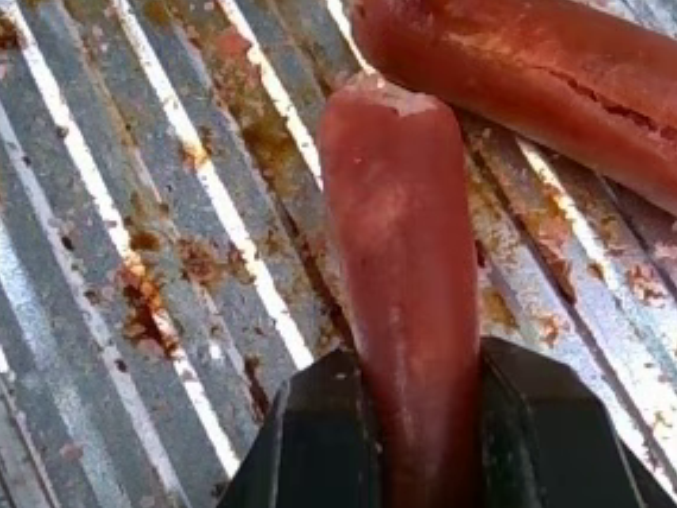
Depth of the point at (143, 224) from the viewer? I need it in centimeters. Format: JSON

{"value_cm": 11.1}

What's the spatial distance between the point at (497, 335) and the slim glossy reddish-brown sausage at pixel (409, 300)? I need it in centimeters. Format: JSON

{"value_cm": 2.1}

Depth reading at the slim glossy reddish-brown sausage at pixel (409, 300)? I need it in centimeters. Format: JSON

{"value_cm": 9.2}

Is the point at (257, 461) or the point at (112, 295) the nearer one? Format: JSON

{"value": "point at (257, 461)"}

